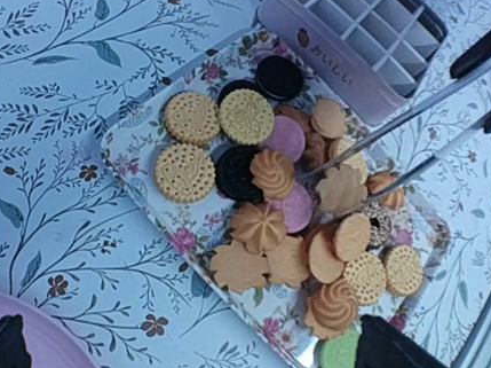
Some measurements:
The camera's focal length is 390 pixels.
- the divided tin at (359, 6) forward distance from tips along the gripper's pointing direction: 33.5 centimetres
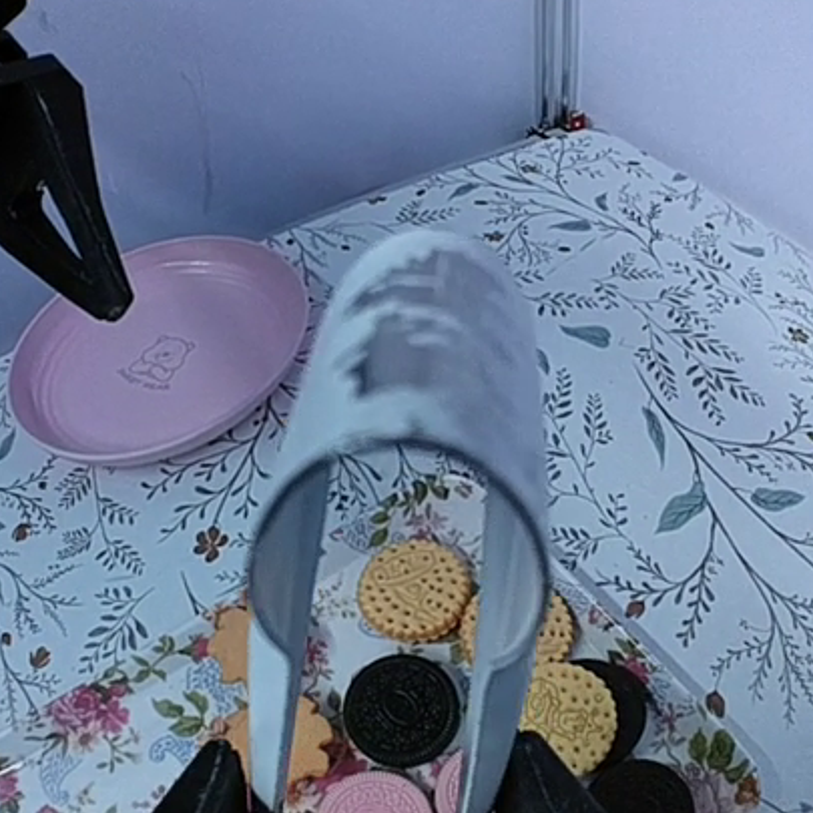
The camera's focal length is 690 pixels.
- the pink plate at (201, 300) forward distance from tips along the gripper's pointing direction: 37.8 centimetres
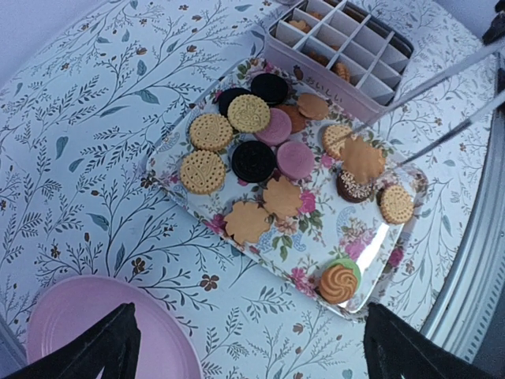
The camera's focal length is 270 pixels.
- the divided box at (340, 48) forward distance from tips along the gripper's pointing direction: 29.0 centimetres
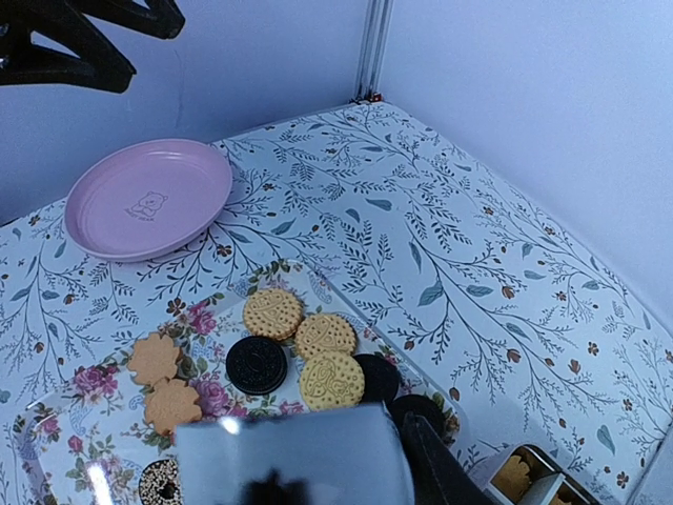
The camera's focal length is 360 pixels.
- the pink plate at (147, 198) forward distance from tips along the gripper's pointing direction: 29.6 centimetres
